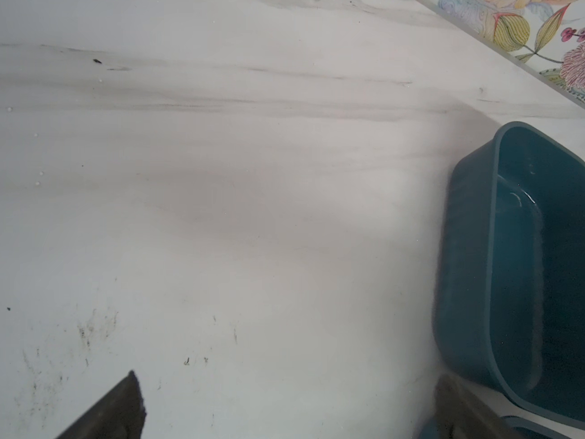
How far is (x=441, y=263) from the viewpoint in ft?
1.004

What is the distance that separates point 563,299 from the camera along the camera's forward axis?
1.073 ft

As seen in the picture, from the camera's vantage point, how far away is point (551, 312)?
0.332 meters

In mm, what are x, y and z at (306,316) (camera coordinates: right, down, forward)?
(12, 75, 250)

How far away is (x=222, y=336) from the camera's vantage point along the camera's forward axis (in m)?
0.224

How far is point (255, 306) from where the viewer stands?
0.237m

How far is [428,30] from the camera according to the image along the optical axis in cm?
39.3

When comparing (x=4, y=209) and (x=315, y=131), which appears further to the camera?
(x=315, y=131)

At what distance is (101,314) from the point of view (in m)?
0.201

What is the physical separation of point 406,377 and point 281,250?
154 mm

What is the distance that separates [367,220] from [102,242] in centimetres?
22.1

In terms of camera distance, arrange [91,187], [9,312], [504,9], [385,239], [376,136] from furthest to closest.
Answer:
[504,9] > [376,136] > [385,239] > [91,187] > [9,312]

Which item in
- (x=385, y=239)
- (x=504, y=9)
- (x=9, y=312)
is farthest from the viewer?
(x=504, y=9)

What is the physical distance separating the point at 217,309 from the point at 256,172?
0.110 m

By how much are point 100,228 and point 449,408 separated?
22.5 cm

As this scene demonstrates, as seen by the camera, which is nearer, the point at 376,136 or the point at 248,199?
the point at 248,199

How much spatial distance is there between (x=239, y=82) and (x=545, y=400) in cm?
40.2

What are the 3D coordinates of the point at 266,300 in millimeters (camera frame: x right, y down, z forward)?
(-21, 60, 241)

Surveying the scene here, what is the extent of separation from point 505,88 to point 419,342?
356mm

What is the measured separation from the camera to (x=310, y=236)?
267 mm

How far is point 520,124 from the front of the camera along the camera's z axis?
0.303 m

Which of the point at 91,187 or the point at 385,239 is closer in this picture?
the point at 91,187

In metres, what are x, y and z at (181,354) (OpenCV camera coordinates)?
(-0.078, 0.089, 0.212)
